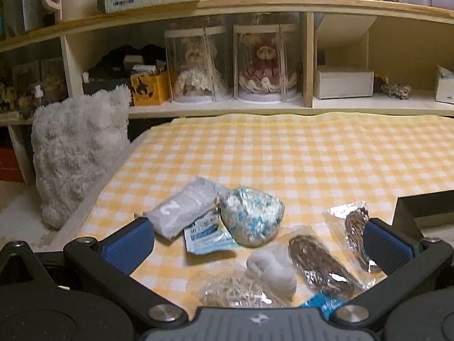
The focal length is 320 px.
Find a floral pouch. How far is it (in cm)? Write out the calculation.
Pixel: (252, 215)
Edge pixels: (219, 208), (279, 227)
Span in the image = sqrt((279 - 219)^2 + (227 - 208)^2) = 63 px
Actual span: about 9.2 cm
Distance from the camera = focal length * actual span / span in the image = 320 * 9.2 / 63 = 46.7 cm
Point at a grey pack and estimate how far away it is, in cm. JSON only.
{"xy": [184, 209], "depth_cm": 46.3}
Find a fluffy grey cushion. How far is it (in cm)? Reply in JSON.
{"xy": [77, 151], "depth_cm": 73.4}
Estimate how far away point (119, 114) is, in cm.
77.5
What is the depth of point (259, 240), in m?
0.430
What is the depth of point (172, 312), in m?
0.061
